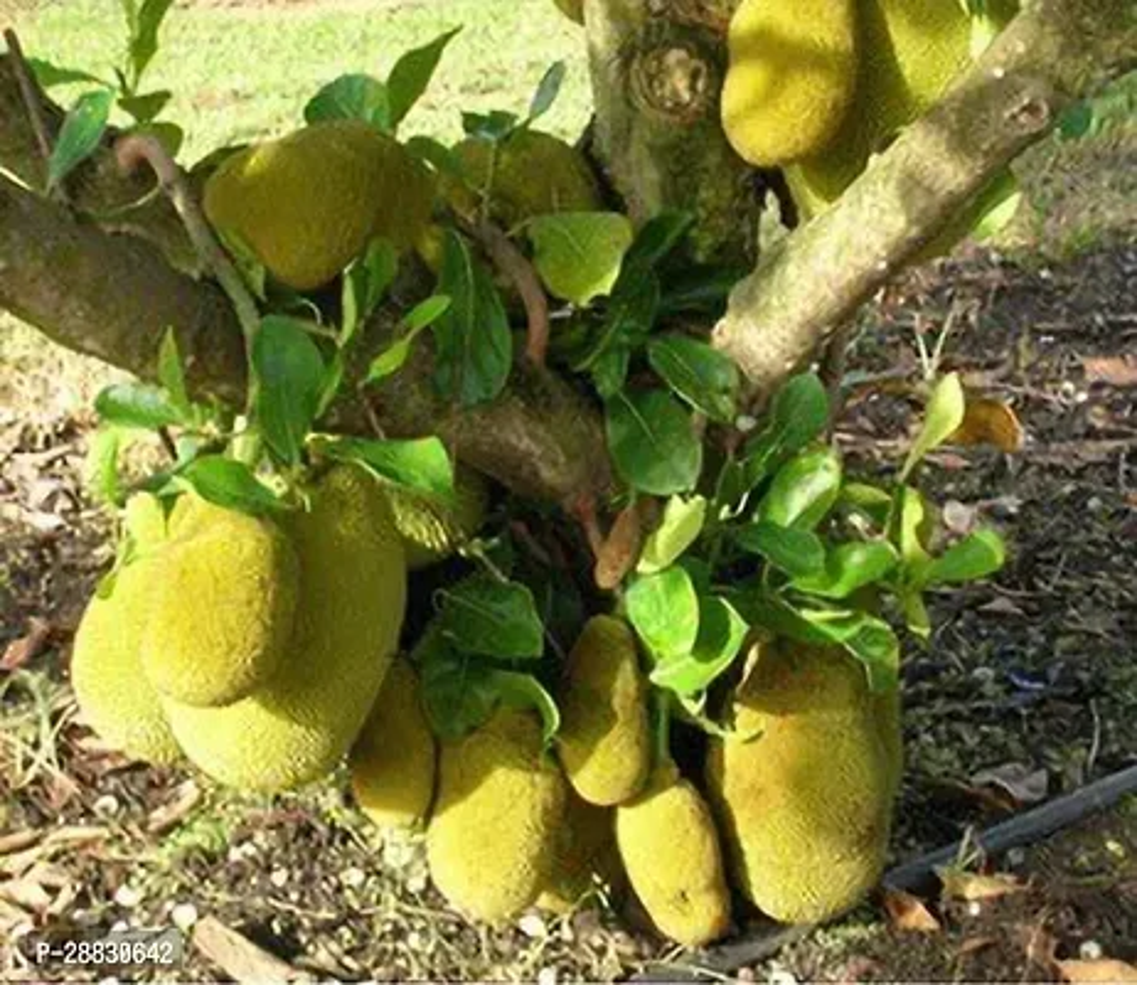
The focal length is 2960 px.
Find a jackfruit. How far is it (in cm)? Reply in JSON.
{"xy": [316, 648], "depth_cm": 297.9}
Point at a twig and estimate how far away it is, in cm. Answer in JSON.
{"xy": [193, 227], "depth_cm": 299.8}
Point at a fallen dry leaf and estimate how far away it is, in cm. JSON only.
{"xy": [978, 885], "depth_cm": 359.4}
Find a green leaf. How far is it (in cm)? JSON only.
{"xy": [471, 328], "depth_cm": 311.9}
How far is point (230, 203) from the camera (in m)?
3.005
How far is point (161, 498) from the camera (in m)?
3.036
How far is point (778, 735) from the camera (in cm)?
329.8
